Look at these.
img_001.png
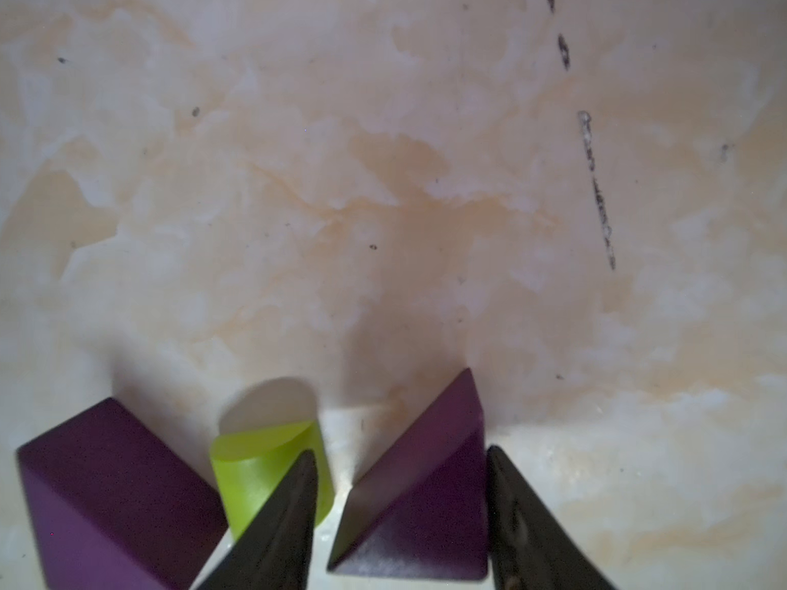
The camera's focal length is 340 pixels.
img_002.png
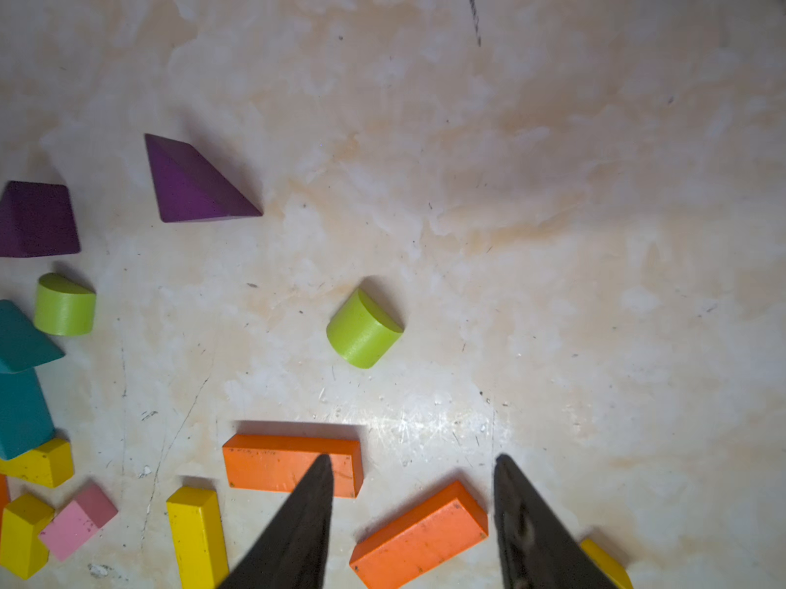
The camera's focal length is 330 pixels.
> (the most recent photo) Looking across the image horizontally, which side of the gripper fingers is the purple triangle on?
left
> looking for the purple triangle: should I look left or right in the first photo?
left
